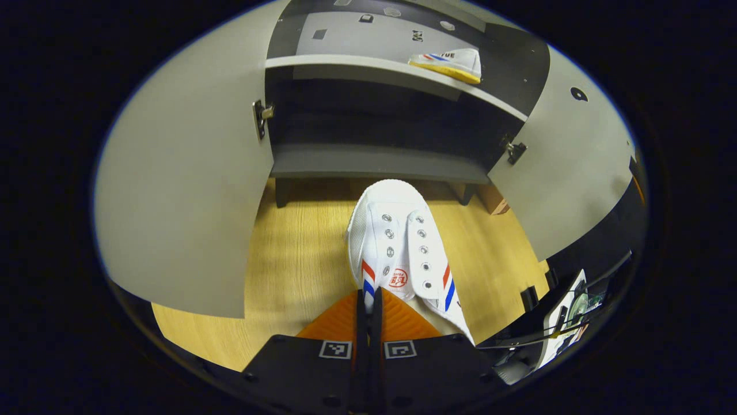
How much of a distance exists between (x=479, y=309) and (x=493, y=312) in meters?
0.038

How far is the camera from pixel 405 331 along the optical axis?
6.6 cm

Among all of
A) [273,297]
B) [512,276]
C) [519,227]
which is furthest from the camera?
[519,227]

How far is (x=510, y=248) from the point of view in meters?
0.306

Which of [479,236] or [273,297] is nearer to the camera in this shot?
[273,297]

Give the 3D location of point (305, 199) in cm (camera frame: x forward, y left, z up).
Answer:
(29.3, 10.2, 1.9)

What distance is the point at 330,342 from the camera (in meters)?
0.054

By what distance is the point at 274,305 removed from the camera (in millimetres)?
182

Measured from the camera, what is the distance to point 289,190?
0.298 metres

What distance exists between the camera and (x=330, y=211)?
0.943 feet

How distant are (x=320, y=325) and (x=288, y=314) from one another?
0.522ft

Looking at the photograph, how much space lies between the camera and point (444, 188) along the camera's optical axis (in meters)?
0.375

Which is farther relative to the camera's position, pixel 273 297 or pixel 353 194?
pixel 353 194

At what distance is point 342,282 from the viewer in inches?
8.76

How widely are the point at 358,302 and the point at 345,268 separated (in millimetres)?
144

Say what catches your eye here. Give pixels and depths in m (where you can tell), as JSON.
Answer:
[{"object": "wooden floor", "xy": [288, 259], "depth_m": 0.227}, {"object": "white shoe", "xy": [399, 248]}]

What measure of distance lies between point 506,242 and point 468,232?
11.8cm

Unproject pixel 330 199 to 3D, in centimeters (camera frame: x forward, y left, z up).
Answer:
(30.2, 6.1, 1.9)
